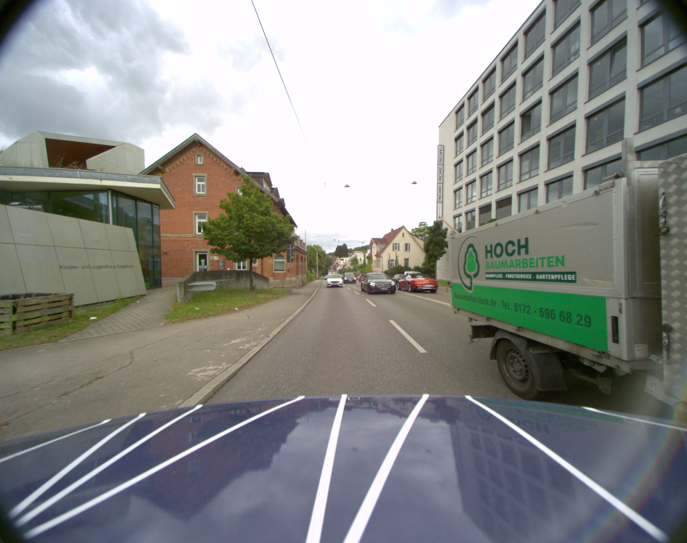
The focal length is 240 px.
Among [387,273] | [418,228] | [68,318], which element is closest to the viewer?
[68,318]

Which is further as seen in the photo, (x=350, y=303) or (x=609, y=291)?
(x=350, y=303)

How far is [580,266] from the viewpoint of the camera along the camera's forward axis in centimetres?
194

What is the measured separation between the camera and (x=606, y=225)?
5.93 feet

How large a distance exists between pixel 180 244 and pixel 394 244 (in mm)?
43502

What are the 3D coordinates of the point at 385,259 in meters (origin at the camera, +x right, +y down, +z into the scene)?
(9.42, -3.39, 55.84)

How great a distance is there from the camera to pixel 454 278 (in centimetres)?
392

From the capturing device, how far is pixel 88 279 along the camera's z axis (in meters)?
8.69

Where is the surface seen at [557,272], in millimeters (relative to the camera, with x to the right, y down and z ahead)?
(1900, -11, 2154)

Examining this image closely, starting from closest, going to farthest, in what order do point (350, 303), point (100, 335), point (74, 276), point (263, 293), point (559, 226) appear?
point (559, 226), point (100, 335), point (74, 276), point (350, 303), point (263, 293)

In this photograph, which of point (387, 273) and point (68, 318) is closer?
point (68, 318)

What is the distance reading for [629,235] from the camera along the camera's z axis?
65.7 inches

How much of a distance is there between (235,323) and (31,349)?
4132 millimetres

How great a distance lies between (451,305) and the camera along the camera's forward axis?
4107 millimetres

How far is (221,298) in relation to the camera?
1294cm

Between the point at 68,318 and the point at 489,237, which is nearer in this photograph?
the point at 489,237

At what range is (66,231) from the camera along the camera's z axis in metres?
8.21

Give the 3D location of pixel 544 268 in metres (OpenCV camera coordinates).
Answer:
(1.91, -0.06, 2.30)

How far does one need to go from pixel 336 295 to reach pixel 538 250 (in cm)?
1535

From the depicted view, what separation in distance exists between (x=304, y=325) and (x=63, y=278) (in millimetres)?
8003

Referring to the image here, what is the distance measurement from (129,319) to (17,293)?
2560 mm

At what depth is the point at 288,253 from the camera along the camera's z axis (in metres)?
18.3

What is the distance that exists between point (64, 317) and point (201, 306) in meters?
3.85
